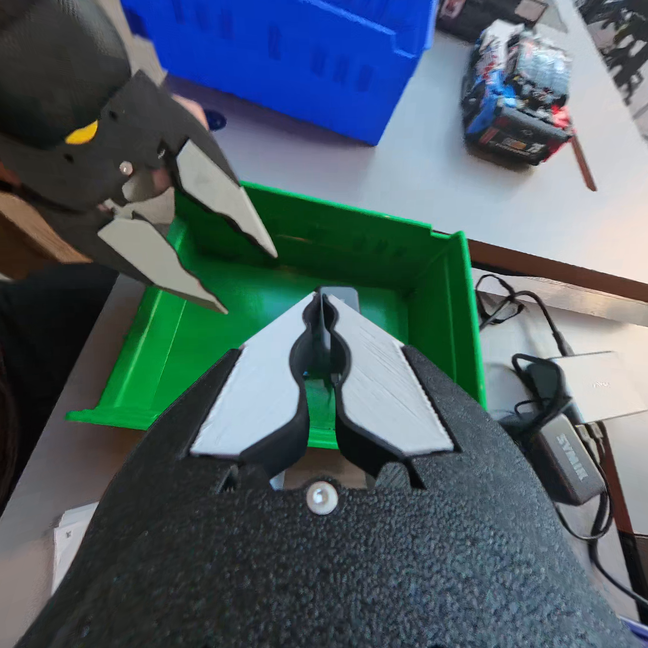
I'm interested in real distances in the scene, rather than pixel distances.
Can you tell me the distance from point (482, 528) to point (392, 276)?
12.19 inches

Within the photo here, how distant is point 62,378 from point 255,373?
0.409 m

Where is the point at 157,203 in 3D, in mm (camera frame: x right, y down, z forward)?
(-211, -153, 346)

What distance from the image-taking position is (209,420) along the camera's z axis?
7.0 cm

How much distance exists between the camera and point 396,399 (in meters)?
0.077

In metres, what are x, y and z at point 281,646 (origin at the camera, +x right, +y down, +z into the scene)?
(-0.006, 0.043, 0.036)

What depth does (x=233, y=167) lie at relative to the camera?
0.286 metres

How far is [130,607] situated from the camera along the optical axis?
3.9cm

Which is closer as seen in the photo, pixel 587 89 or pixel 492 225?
pixel 492 225

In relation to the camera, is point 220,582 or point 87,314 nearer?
point 220,582

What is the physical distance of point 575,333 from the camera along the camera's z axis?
38.4 centimetres

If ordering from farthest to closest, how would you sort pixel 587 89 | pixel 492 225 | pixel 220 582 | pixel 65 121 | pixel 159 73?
pixel 587 89
pixel 159 73
pixel 492 225
pixel 65 121
pixel 220 582

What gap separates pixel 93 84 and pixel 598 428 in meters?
0.475

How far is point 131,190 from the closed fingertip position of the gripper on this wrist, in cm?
14.1

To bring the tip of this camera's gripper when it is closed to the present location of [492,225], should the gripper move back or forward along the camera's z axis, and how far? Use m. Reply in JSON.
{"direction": "forward", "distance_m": 0.176}

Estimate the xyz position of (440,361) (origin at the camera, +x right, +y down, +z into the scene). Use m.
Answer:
(0.113, 0.037, 0.265)

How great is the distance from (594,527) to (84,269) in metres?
0.708

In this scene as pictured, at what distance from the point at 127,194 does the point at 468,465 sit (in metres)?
0.221

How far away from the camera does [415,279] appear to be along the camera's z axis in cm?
33.7

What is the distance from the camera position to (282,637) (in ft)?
0.121

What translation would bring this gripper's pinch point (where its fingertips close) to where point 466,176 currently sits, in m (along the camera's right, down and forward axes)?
(0.187, -0.179, 0.203)

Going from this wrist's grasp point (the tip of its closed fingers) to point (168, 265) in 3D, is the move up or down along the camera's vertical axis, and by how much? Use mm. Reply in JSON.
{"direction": "up", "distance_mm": 25}

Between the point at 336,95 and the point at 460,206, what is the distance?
188 millimetres

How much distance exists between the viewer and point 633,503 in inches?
12.15

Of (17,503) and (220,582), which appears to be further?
(17,503)

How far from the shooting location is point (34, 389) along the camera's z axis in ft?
1.096

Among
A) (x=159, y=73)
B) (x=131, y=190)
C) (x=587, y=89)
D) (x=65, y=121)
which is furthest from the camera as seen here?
(x=587, y=89)
